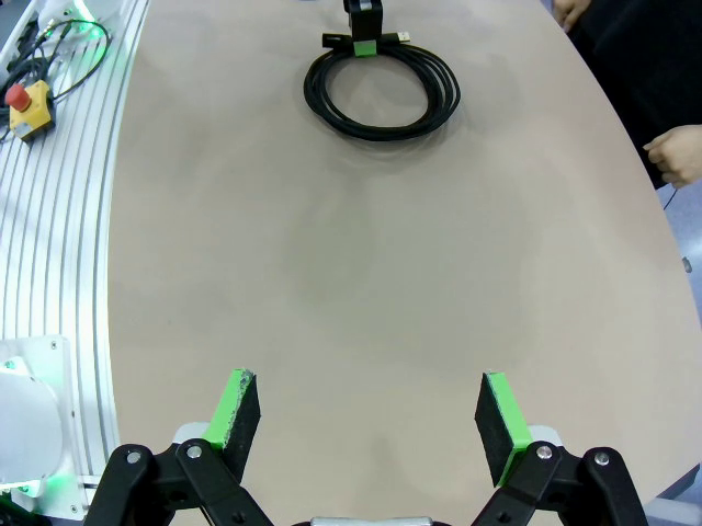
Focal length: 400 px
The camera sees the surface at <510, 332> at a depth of 31.4 cm.
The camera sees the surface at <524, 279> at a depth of 33.0 cm.
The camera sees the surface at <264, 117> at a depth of 36.6 cm.
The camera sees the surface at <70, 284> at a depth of 44.6 cm.
